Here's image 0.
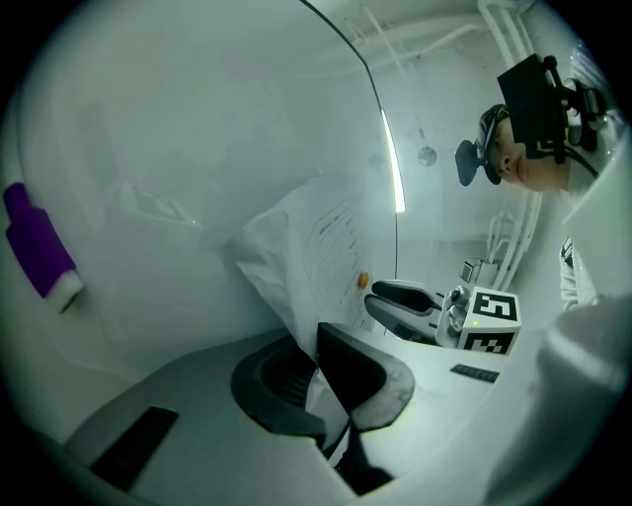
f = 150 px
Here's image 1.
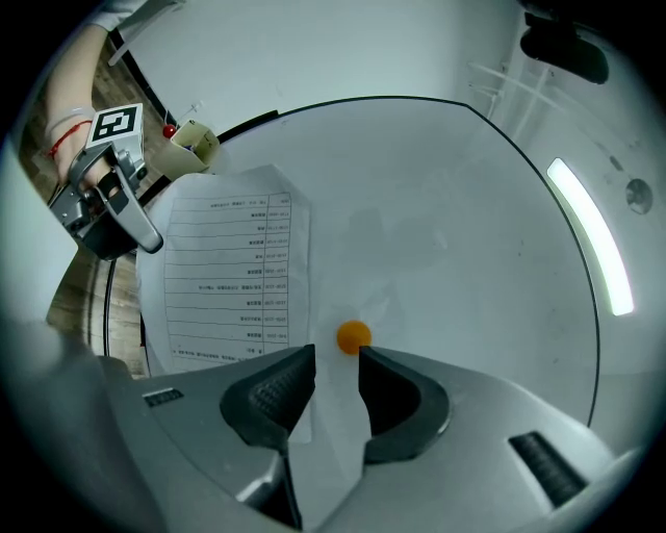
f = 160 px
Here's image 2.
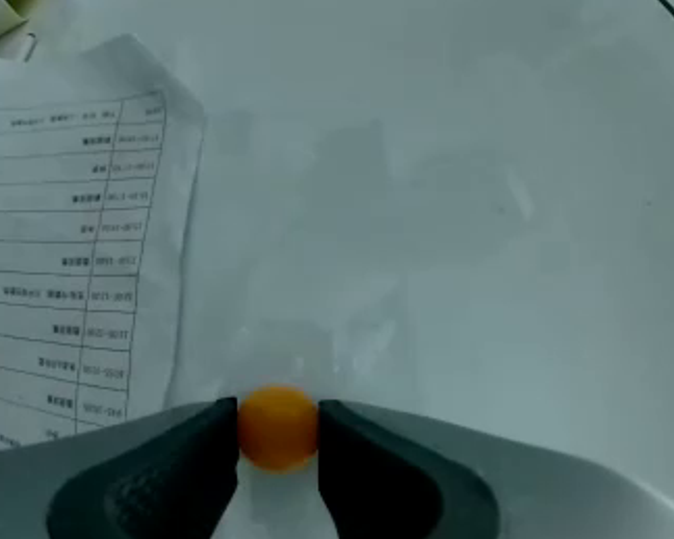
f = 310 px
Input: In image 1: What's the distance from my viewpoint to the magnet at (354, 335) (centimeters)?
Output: 12.8
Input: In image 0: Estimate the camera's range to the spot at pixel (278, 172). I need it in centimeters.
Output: 10.0
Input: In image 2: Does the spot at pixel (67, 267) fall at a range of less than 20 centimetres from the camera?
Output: Yep.
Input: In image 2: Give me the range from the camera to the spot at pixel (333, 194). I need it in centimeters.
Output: 13.0
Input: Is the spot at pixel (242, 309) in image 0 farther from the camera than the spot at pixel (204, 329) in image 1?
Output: Nope.
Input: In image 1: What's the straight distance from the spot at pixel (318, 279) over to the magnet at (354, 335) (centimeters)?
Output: 6.2
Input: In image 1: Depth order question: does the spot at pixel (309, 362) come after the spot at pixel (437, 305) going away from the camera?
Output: Nope.
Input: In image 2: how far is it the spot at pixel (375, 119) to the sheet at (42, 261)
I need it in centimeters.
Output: 17.3
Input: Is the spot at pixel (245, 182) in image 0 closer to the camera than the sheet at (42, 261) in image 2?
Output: Yep.
